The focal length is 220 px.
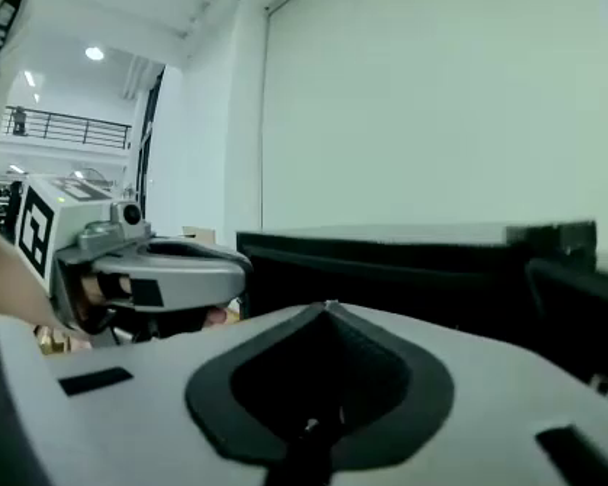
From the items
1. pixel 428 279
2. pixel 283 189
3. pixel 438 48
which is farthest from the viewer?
pixel 283 189

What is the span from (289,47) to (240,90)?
1.345 ft

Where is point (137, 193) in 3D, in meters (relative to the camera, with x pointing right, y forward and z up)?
(-4.026, 4.541, 1.021)

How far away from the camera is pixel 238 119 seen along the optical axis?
113.4cm

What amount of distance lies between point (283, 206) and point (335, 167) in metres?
0.366

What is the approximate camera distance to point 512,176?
46.1 cm

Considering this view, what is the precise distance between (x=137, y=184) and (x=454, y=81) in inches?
245.39

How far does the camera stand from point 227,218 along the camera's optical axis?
1.162 metres

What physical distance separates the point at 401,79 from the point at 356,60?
0.260 m

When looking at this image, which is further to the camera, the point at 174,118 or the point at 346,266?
the point at 174,118

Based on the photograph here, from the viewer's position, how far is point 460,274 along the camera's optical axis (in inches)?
5.48

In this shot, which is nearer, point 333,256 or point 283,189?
point 333,256

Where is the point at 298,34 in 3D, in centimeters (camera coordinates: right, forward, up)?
(-6.0, 94.6, 122.6)

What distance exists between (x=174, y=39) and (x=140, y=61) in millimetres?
3951

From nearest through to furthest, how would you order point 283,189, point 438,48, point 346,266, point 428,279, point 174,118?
1. point 428,279
2. point 346,266
3. point 438,48
4. point 283,189
5. point 174,118

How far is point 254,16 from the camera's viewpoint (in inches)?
41.69

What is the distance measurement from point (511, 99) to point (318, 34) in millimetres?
1012

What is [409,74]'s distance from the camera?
0.606 meters

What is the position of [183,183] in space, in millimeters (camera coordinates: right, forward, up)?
(-936, 1548, 428)

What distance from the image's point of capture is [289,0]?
0.966 metres

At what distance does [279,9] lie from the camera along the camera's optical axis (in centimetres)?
103.6

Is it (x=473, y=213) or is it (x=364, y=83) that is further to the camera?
(x=364, y=83)

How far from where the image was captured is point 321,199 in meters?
0.956
